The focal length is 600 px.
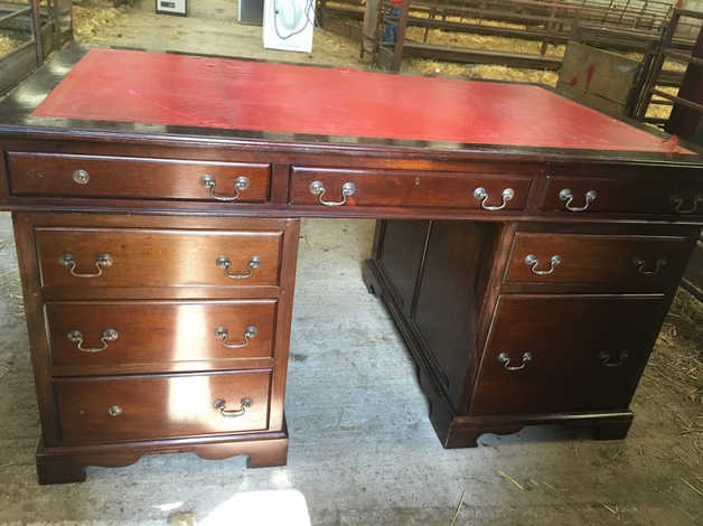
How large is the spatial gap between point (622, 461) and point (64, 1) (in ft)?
23.7

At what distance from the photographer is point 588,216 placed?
184 centimetres

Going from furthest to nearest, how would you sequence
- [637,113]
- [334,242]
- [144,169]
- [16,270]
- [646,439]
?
1. [637,113]
2. [334,242]
3. [16,270]
4. [646,439]
5. [144,169]

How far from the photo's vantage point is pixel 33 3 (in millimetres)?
5125

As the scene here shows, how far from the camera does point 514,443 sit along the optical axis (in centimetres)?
227

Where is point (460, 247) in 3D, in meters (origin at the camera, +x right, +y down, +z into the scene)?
(0.38, -0.05, 2.13)

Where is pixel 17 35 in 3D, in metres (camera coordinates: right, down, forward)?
(-3.53, -2.41, 6.39)

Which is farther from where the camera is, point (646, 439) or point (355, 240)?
point (355, 240)

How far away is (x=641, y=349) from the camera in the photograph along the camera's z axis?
216 centimetres

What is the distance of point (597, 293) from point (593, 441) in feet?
2.22

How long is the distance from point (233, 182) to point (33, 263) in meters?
0.54

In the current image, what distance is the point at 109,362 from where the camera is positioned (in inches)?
67.4

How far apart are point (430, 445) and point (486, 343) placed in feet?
1.58

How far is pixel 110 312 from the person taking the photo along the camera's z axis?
5.39ft

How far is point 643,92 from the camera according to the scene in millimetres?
4594

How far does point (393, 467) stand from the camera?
2086 mm

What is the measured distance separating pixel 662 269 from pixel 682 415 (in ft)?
2.89

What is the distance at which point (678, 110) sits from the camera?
376 centimetres

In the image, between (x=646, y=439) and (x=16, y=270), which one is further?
(x=16, y=270)

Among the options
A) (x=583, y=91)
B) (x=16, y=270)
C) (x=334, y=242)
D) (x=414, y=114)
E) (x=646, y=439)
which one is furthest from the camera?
(x=583, y=91)

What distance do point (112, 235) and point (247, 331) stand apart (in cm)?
47

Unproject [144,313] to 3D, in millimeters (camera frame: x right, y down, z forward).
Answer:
(-572, 141, 1674)

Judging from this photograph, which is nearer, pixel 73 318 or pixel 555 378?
pixel 73 318
